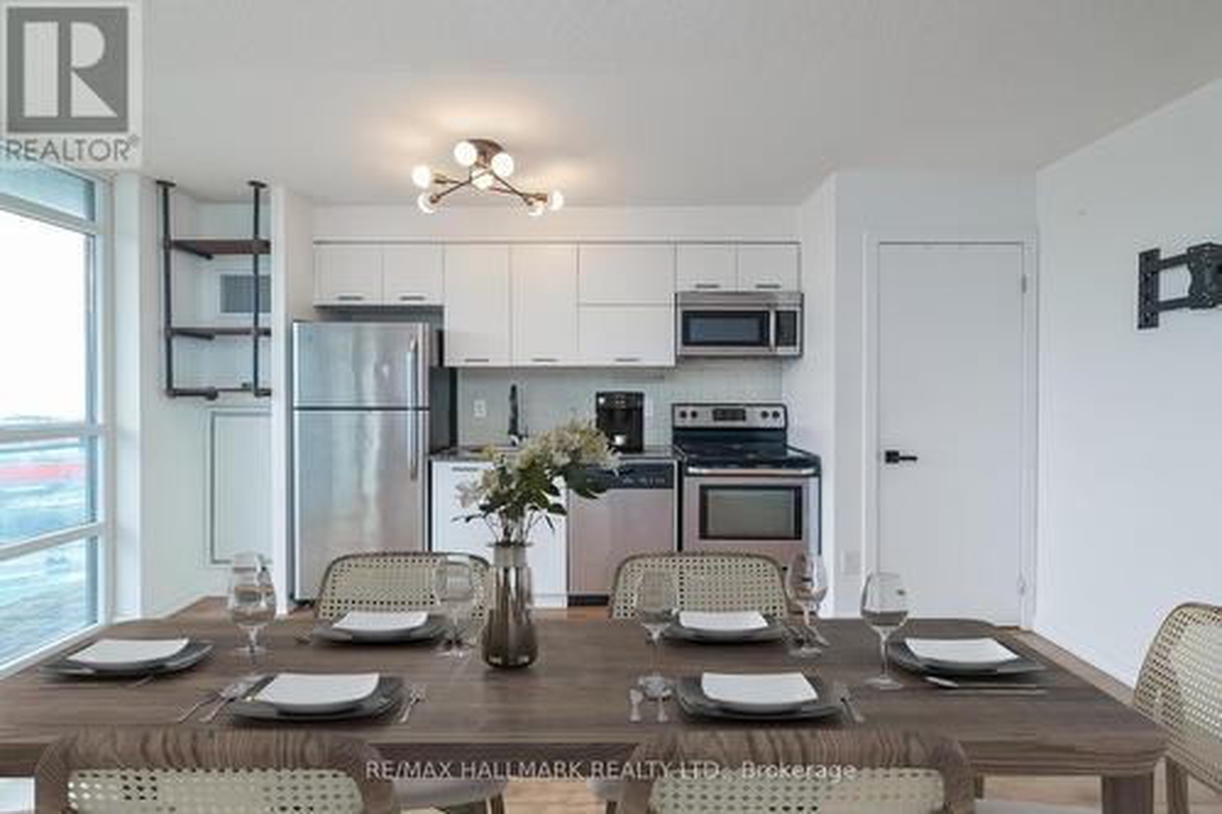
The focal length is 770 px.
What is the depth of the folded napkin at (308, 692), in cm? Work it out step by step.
Opposite edges: (254, 693), (374, 692)
Actual size across the view: about 20.0 cm
Size in pixels = sqrt((374 - 254)^2 + (693 - 692)^2) = 120 px
Depth = focal length * actual size / size in pixels = 770 * 20.0 / 120 = 128.3 cm
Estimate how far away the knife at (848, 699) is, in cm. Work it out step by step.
Opposite edges: (837, 681), (857, 723)
Actual size across the view: about 7.7 cm
Size in pixels = sqrt((857 - 837)^2 + (723 - 681)^2) = 47 px
Depth = focal length * actual size / size in pixels = 770 * 7.7 / 47 = 126.1 cm
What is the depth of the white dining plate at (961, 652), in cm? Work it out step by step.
Opposite edges: (909, 651), (1011, 651)
Actual size across the view: about 20.0 cm
Size in pixels = 1011 - 909 = 102 px
Depth = focal length * actual size / size in pixels = 770 * 20.0 / 102 = 151.0 cm
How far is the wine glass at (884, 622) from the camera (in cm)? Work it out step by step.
Opposite edges: (884, 571), (884, 689)
Actual size across the view: about 21.5 cm
Size in pixels = 689 - 571 = 118 px
Depth = focal length * actual size / size in pixels = 770 * 21.5 / 118 = 140.3 cm
